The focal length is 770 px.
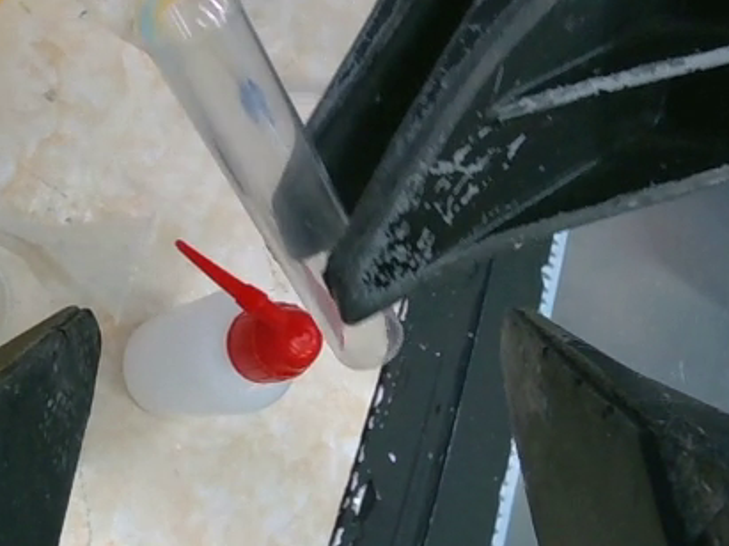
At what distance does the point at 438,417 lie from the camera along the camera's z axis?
1.740 feet

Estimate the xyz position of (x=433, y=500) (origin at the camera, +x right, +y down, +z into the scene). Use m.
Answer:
(0.044, 0.148, 0.514)

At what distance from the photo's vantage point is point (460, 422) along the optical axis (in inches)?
21.14

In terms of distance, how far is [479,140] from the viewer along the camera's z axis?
11.4 centimetres

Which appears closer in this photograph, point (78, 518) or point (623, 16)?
point (623, 16)

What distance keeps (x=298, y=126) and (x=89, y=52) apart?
0.38 m

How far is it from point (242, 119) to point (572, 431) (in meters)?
0.07

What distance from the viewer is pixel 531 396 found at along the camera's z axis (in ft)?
0.44

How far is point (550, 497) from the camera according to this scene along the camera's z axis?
0.12 metres

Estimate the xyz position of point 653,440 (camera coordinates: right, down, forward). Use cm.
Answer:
(3.2, 1.9, 8.9)

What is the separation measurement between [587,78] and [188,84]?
0.06m

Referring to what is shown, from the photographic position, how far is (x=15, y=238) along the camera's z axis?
0.39m

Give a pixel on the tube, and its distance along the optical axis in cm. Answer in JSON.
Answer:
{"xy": [233, 96], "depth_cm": 10.5}

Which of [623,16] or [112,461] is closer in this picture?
[623,16]

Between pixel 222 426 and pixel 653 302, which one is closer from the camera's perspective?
pixel 222 426

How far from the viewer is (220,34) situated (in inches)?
3.91

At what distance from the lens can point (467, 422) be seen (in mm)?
541

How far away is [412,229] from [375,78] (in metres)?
0.02
